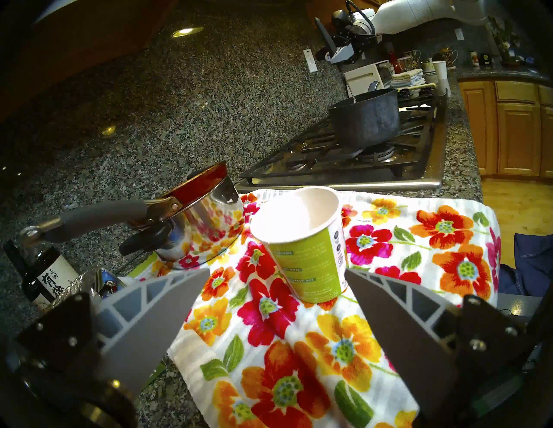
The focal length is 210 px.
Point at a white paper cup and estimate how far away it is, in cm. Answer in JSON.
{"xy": [302, 239], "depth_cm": 15.7}
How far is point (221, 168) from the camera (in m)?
0.334
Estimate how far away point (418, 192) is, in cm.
29.5
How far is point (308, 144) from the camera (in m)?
0.673
